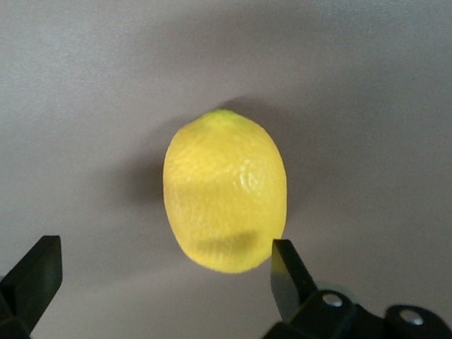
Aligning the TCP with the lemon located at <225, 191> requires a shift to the right.
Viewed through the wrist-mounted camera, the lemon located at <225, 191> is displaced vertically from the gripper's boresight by 32 mm up.
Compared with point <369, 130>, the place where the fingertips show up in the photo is lower.
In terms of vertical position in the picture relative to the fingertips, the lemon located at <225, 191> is further up.
